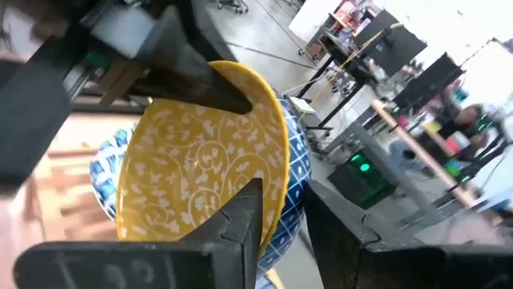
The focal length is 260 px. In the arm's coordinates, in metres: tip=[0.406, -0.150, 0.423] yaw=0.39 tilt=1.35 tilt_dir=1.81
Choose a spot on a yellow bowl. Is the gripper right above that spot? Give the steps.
Yellow bowl: pixel (202, 148)
Spot straight below the gripper: (285, 190)
Offset right in the picture ≈ -0.028 m
Offset up in the picture ≈ 0.057 m
Picture right, in the arm's axes = (cos(yaw), sin(yaw)) = (cos(0.39), sin(0.39)) = (0.925, 0.380)
Picture up, in the arm's axes = (-sin(yaw), cos(yaw)) = (-0.380, 0.925)
Move = offset right · picture right + offset up · picture up = -0.028 · (0.925, 0.380) + 0.057 · (-0.380, 0.925) = (-0.048, 0.042) m
New position = tip + move = (0.406, -0.150) + (-0.048, 0.042) = (0.358, -0.108) m
Length of the move = √((-0.048)² + 0.042²) = 0.064 m
Lined up (within 0.02 m)? 0.064 ≥ 0.02, so no
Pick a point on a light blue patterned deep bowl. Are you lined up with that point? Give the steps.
Light blue patterned deep bowl: pixel (107, 160)
Spot straight below the gripper: (285, 190)
Offset right in the picture ≈ -0.096 m
Offset up in the picture ≈ 0.172 m
Picture right, in the arm's axes = (cos(yaw), sin(yaw)) = (cos(0.39), sin(0.39)) = (0.925, 0.380)
Picture up, in the arm's axes = (-sin(yaw), cos(yaw)) = (-0.380, 0.925)
Move = offset right · picture right + offset up · picture up = -0.096 · (0.925, 0.380) + 0.172 · (-0.380, 0.925) = (-0.154, 0.123) m
New position = tip + move = (0.406, -0.150) + (-0.154, 0.123) = (0.252, -0.027) m
Length of the move = √((-0.154)² + 0.123²) = 0.197 m
Lined up (within 0.02 m)? 0.197 ≥ 0.02, so no
